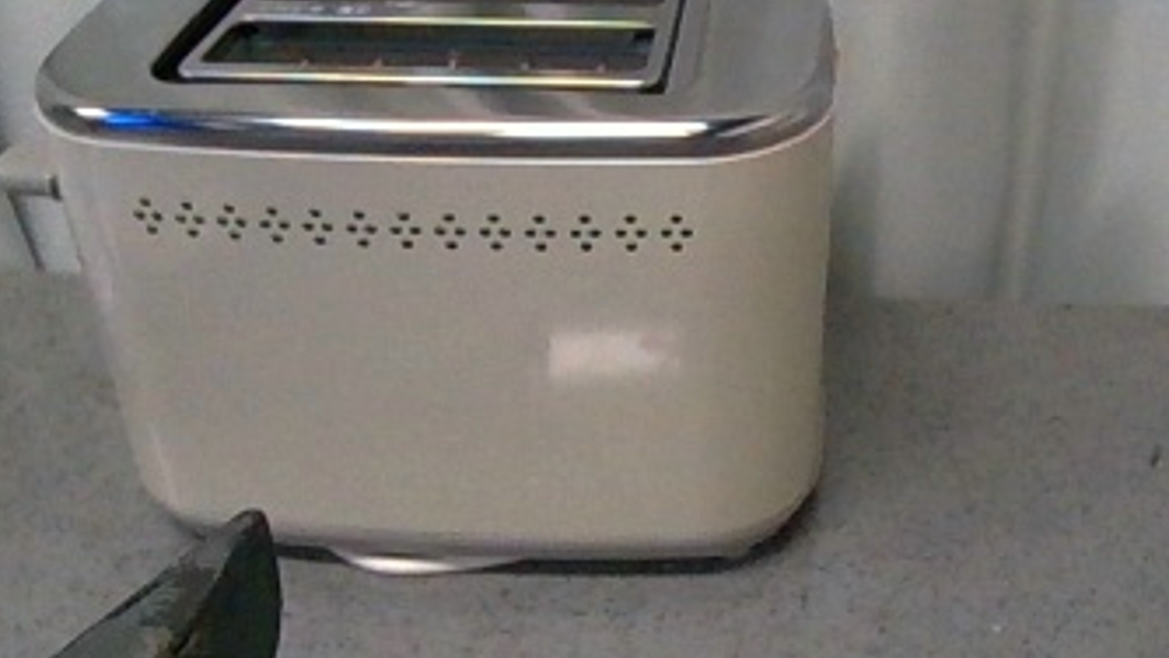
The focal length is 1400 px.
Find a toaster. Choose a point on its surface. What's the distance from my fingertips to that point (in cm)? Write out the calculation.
Where the fingertips would meet: at (817, 550), depth ≈ 10.0 cm
Toaster: at (453, 222), depth ≈ 41.0 cm
Forward = object depth - fingertip depth = 41.0 - 10.0 = 31.0 cm
Right of the fingertips ≈ -8.3 cm
Down from the fingertips ≈ -2.7 cm
Straight-line distance = sqrt(forward^2 + right^2 + down^2) = sqrt(31.0^2 + (-8.3)^2 + (-2.7)^2) = 32.2 cm
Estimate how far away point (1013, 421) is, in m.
0.566
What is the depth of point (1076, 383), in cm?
58.8
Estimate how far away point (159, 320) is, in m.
0.437
